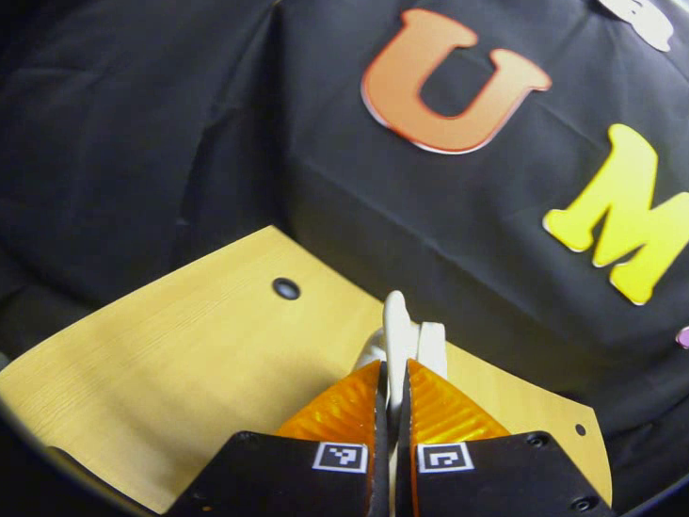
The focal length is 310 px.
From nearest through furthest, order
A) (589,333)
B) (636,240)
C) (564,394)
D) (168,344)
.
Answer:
(168,344)
(636,240)
(589,333)
(564,394)

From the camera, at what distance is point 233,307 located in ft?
1.34

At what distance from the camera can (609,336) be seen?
0.44 metres

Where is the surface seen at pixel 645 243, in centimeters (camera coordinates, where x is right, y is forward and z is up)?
(56.3, 35.0, 1.7)

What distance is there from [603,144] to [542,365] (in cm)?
55.6

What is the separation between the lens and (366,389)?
10.9 centimetres

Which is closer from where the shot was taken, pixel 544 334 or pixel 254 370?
pixel 254 370

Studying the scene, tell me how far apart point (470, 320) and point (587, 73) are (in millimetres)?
600

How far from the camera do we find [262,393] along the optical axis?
0.32 metres

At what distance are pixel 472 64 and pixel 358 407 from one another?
1.798ft

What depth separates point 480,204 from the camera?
0.45m

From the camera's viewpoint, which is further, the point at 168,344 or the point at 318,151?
the point at 318,151

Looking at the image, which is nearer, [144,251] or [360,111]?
[360,111]

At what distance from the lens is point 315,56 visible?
420mm

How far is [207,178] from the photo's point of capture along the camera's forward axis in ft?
1.87

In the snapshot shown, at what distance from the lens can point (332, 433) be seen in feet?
0.26

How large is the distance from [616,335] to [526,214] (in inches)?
16.07

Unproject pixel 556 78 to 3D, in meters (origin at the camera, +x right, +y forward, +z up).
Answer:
(0.348, 0.324, 0.351)

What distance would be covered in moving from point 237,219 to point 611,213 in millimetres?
749

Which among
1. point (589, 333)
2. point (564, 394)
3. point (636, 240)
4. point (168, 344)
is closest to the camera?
point (168, 344)

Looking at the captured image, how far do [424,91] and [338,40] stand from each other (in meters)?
0.20

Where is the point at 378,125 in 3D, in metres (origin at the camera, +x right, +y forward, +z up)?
(0.051, 0.456, 0.253)

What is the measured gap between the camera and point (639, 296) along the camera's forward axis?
38.5 cm
